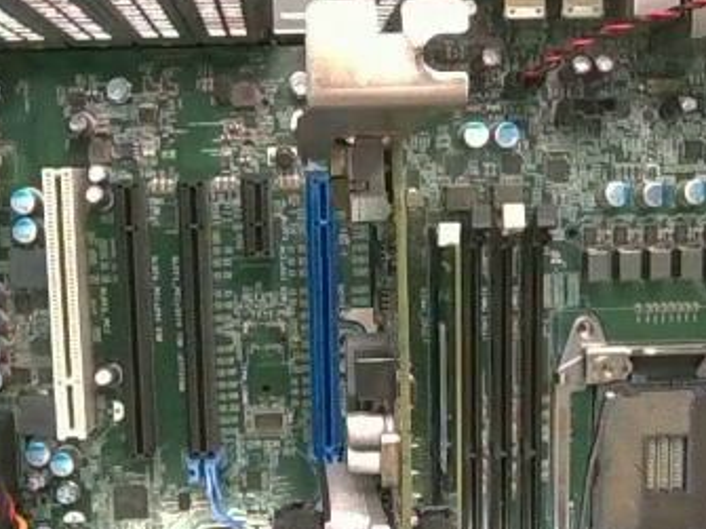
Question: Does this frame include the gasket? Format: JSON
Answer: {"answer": false}

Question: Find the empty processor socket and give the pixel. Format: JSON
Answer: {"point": [673, 452]}

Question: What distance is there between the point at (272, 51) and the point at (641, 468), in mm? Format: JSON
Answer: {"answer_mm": 186}

